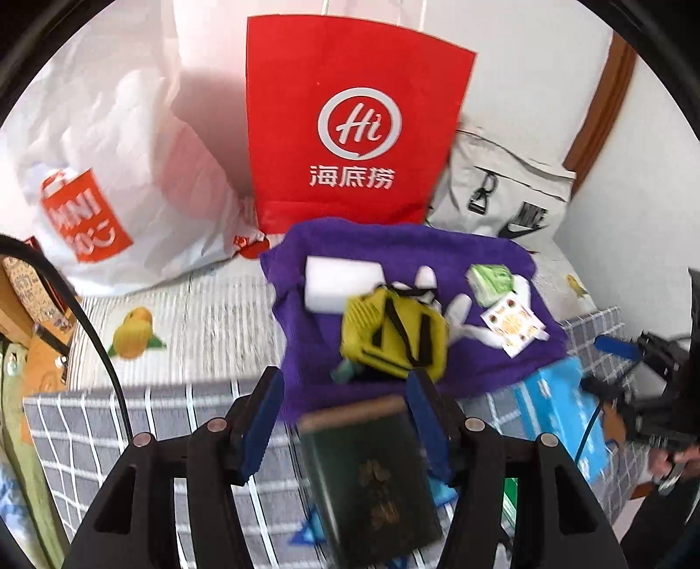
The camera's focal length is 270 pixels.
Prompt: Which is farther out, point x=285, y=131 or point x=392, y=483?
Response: Point x=285, y=131.

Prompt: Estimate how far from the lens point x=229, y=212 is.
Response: Approx. 27.8 centimetres.

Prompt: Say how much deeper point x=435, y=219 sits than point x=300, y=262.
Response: Approx. 10.7 centimetres.

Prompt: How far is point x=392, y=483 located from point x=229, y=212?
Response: Approx. 30.7 centimetres.

